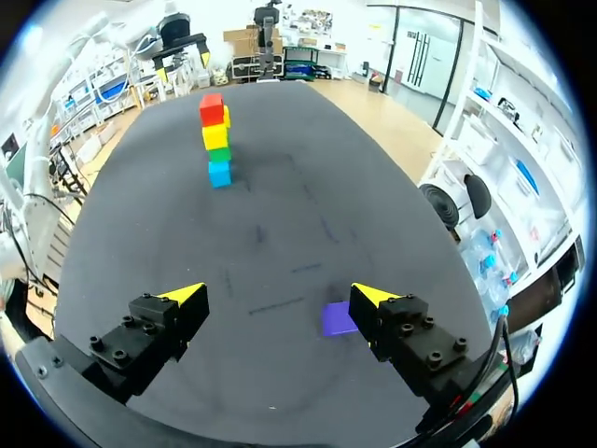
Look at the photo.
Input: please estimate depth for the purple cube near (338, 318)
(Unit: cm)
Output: 15.2
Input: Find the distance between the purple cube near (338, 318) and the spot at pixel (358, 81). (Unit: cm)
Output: 518.8
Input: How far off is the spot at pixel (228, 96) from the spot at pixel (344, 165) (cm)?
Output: 48.5
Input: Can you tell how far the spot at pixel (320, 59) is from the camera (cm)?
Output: 330.4
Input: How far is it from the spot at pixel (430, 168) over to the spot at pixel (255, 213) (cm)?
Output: 155.8
